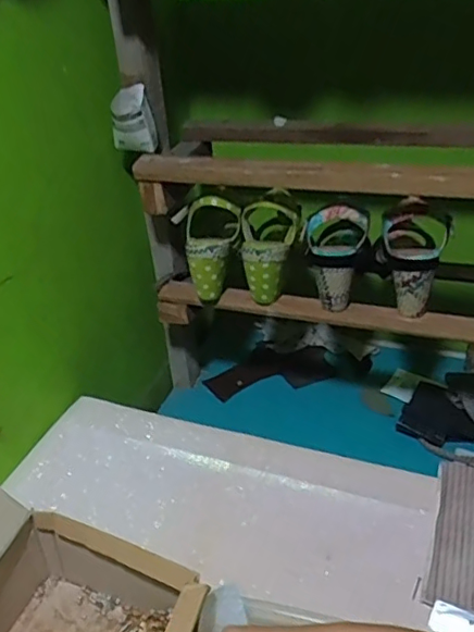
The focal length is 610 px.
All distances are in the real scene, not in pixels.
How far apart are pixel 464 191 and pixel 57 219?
528mm

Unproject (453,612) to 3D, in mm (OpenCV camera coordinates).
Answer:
(209, 286, 576)

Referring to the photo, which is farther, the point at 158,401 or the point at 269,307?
the point at 158,401

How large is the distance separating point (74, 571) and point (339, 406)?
57.6cm

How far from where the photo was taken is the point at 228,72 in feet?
3.911

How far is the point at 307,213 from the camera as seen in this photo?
0.872 meters

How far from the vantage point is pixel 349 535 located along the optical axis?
665 millimetres

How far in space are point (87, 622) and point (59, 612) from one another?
1.37 inches

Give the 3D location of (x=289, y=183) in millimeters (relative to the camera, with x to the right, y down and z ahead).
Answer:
(64, -161, 768)

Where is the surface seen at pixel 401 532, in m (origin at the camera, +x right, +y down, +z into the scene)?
(0.180, 0.237, 0.660)

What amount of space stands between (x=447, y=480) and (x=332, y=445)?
34.1 centimetres

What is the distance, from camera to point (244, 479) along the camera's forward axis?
2.424 ft

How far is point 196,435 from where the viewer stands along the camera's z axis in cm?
79.8

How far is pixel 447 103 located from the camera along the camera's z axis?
3.318 ft

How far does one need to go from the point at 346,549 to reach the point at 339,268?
34.8 centimetres

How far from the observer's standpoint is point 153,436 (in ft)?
2.629

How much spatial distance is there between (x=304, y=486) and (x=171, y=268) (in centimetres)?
42.7

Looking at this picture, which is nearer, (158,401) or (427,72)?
(427,72)

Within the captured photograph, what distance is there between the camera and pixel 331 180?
77.0 centimetres

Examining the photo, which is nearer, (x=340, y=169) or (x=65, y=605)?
(x=65, y=605)

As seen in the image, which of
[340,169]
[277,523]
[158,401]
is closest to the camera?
[277,523]

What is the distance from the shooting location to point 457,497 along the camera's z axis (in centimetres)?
68.4

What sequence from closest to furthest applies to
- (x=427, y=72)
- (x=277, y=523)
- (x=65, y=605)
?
(x=65, y=605), (x=277, y=523), (x=427, y=72)
